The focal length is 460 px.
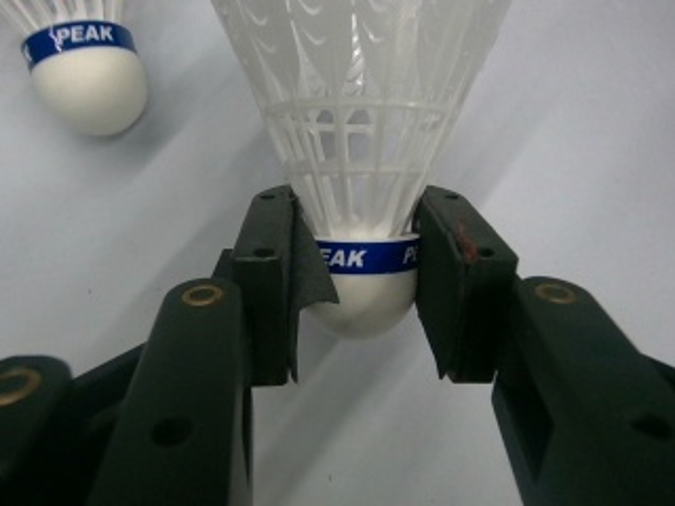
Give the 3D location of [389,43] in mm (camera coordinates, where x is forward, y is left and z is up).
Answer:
(66, -7, 30)

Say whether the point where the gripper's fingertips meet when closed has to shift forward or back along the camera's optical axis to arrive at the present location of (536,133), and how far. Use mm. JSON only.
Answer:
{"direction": "forward", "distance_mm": 36}

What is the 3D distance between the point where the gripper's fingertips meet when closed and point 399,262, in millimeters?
27

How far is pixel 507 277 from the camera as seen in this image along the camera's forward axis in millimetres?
68

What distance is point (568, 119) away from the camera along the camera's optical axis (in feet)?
0.48

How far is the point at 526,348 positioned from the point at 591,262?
0.09 m

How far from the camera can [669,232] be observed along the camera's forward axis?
143 mm

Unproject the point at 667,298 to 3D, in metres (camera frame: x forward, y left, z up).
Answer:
(0.139, -0.100, -0.014)

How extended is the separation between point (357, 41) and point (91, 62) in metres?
0.07

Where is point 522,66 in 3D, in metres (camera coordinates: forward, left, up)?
(0.148, -0.060, 0.060)

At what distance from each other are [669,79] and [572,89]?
0.119ft

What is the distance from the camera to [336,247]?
0.263 feet

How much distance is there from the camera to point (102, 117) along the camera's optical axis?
0.11 metres

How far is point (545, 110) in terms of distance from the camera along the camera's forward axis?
14.6 cm

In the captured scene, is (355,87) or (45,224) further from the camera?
(45,224)

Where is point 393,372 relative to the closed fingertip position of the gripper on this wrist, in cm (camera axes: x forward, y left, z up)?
(1.6, -1.2, -3.7)

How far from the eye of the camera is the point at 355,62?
6.7 cm

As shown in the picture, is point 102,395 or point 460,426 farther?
point 460,426

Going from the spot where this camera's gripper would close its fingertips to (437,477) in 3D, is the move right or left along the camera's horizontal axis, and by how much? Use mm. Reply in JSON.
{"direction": "right", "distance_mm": 23}

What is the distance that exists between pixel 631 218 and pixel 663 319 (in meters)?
0.03

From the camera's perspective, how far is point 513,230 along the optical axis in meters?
0.14

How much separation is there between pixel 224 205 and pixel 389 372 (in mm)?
64

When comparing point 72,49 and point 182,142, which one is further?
point 182,142

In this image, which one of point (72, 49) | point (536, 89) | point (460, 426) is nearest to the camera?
point (72, 49)

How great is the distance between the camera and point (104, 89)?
10.7 centimetres

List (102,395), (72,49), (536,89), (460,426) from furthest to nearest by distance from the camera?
(536,89) → (460,426) → (72,49) → (102,395)

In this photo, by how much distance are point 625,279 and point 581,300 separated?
8.5cm
